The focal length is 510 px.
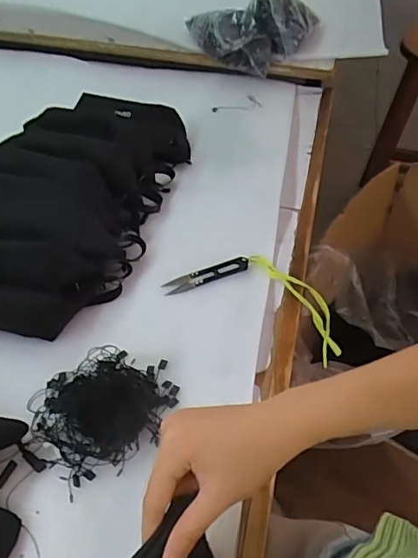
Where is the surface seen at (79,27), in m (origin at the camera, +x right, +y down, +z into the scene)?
(-0.229, -0.443, 0.896)

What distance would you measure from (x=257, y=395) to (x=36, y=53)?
748 mm

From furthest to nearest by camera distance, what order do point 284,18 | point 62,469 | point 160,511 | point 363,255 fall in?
point 363,255 → point 284,18 → point 62,469 → point 160,511

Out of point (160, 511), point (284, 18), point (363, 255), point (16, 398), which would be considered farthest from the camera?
point (363, 255)

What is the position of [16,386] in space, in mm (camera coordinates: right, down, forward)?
(-186, 104, 492)

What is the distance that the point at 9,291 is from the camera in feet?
1.701

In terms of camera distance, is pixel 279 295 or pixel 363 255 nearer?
pixel 279 295

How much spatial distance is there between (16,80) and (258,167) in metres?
0.440

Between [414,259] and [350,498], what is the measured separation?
73.2cm

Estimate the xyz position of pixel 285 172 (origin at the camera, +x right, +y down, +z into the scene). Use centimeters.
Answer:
(10.8, -15.2, 73.2)

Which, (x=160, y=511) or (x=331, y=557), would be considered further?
(x=331, y=557)

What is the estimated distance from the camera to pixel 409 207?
1121 mm

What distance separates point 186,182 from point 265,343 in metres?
0.275

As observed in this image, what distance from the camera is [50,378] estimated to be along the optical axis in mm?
498

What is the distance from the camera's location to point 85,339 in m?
0.537

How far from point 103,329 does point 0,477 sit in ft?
0.577

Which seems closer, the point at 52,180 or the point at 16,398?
the point at 16,398

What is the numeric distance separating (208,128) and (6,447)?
52.3 cm

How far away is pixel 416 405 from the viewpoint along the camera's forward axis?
0.369 meters

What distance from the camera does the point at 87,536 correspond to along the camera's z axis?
406 mm

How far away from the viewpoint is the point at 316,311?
583mm

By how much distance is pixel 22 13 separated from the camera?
2.958 feet

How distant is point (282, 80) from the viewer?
2.966 feet
